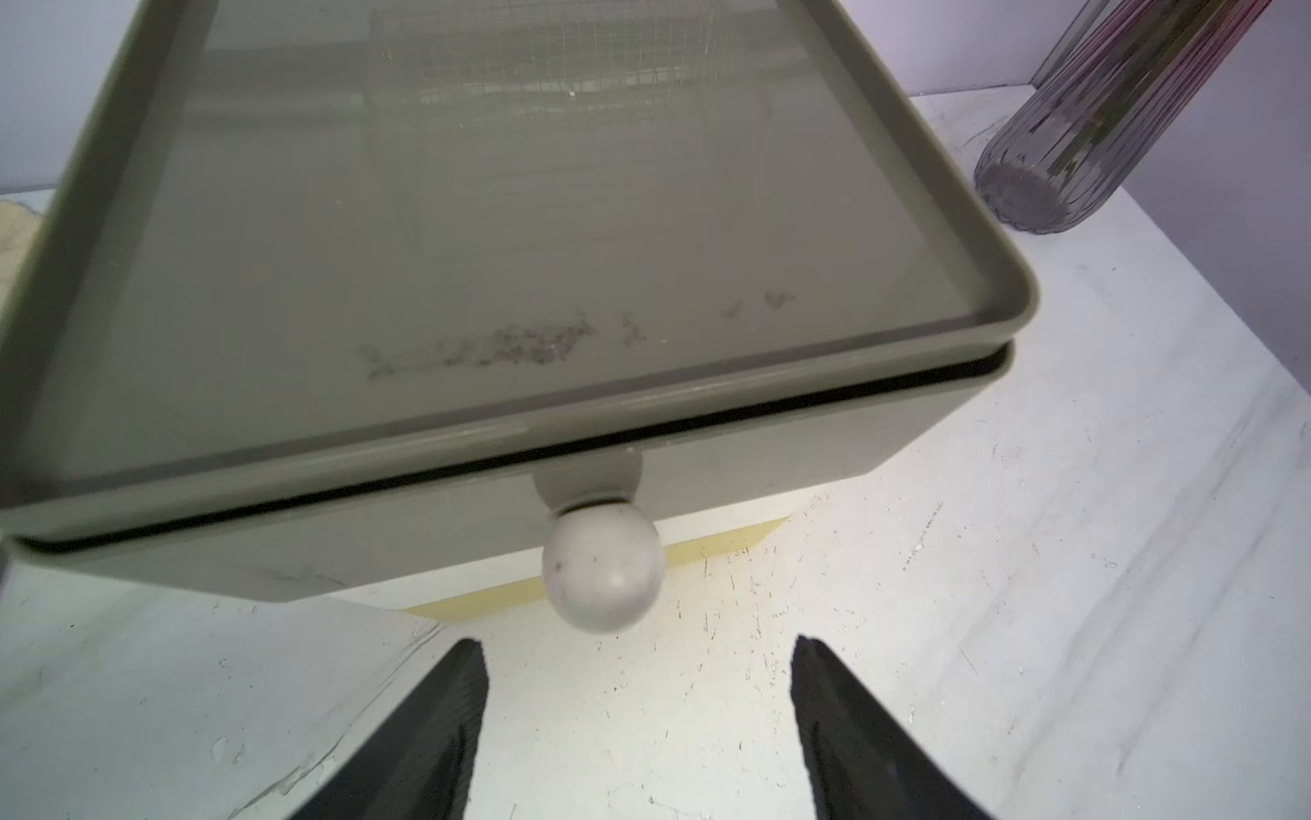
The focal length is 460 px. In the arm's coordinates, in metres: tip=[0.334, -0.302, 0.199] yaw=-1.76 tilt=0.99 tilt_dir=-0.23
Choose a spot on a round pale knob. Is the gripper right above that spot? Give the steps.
Round pale knob: pixel (603, 569)
Where the gripper would land: (626, 677)
Gap right in the image ≈ -0.009 m
Gap up in the image ≈ 0.017 m
Image right, in the arm's axes = (cos(yaw), sin(yaw)) = (cos(-1.76), sin(-1.76)) = (-0.188, -0.982)
Image up, in the arm's axes = (-sin(yaw), cos(yaw)) = (0.982, -0.188)
Move = gap right · image right + gap up · image up = -0.009 · (-0.188, -0.982) + 0.017 · (0.982, -0.188) = (0.018, 0.006) m
Target = tip + move = (0.334, -0.302) + (0.018, 0.006) = (0.352, -0.296) m
Distance to move = √(0.018² + 0.006²) = 0.019 m
Lined up (within 0.02 m)? 0.019 < 0.02, so yes
